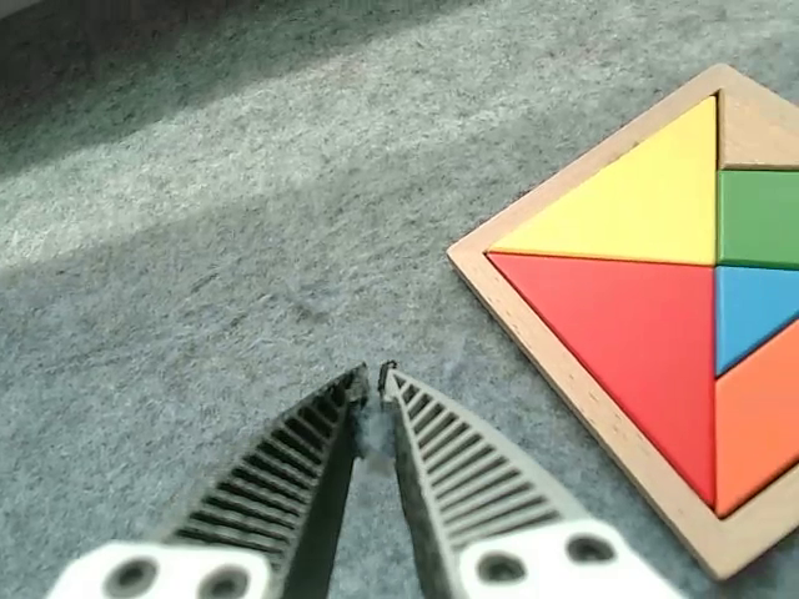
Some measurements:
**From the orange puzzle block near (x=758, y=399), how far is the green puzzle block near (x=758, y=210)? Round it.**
Estimated: 6 centimeters.

